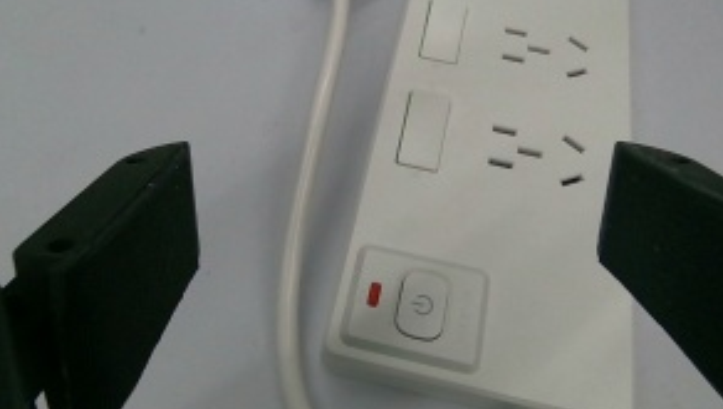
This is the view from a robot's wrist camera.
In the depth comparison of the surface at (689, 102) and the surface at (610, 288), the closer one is the surface at (610, 288).
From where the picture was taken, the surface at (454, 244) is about 16cm away.
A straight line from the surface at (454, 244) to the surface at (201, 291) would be 8cm long.
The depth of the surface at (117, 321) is 7cm.
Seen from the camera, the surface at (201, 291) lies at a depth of 18cm.
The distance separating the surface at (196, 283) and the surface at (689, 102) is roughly 20cm.
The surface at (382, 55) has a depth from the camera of 22cm.
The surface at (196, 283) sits 18cm from the camera.
